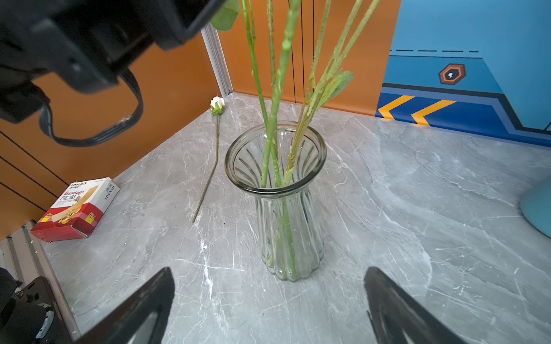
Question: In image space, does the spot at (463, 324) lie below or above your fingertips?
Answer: below

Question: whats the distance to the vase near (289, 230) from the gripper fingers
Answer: 13.3cm

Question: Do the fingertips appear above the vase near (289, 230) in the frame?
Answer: no

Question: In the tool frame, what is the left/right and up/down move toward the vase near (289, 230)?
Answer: 2.6cm to the right, 7.5cm down

